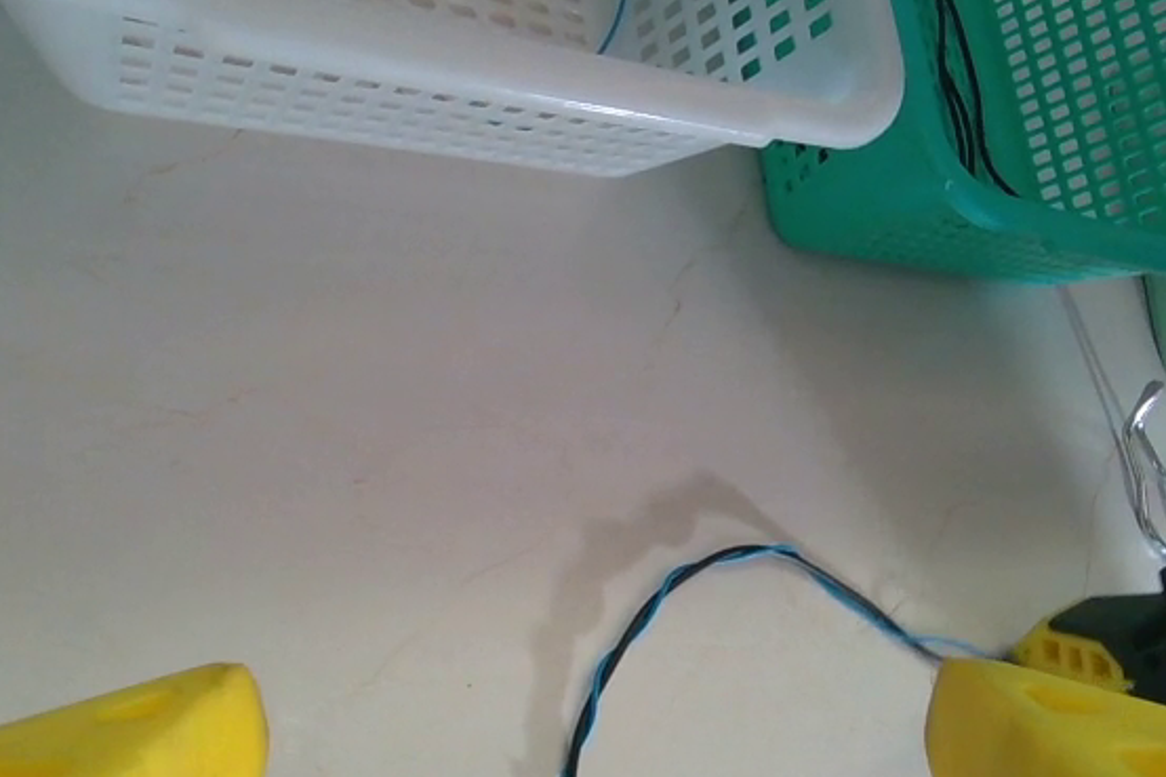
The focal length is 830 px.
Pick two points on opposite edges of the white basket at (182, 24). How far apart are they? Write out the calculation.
Actual span ≈ 23.7 cm
Edge pixels: (26, 33), (893, 33)
Apparent span = 893 - 26 = 867 px
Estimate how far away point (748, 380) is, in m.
0.334
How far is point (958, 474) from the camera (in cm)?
38.4
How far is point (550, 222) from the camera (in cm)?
30.4
